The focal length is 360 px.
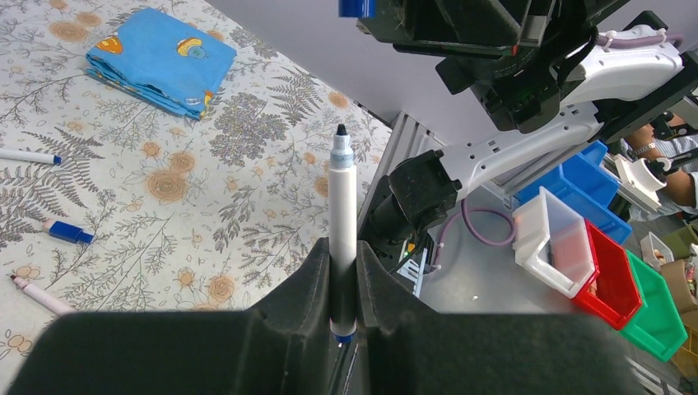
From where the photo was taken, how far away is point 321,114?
0.629 m

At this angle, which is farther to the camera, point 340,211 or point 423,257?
point 423,257

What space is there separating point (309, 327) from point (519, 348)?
0.044 meters

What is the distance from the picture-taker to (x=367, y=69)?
715 millimetres

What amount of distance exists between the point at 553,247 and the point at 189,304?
2.292ft

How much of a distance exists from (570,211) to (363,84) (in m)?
0.498

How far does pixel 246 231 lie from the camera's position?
0.440m

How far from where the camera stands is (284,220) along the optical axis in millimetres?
475

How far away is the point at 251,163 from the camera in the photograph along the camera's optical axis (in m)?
0.500

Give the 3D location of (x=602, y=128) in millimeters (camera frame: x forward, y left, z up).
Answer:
(429, -309, 89)

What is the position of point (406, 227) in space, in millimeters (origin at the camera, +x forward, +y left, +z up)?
(495, -77, -37)

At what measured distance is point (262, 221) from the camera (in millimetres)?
458

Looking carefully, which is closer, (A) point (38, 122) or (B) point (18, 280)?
(B) point (18, 280)

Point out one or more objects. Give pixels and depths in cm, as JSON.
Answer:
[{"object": "folded blue cloth", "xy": [160, 58], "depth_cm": 49.5}, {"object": "pen", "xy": [343, 197], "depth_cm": 11.0}]

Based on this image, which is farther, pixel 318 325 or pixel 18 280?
pixel 18 280

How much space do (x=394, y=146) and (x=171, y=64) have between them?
0.395m

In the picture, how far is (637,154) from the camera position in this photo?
1244 millimetres

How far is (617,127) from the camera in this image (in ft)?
1.370
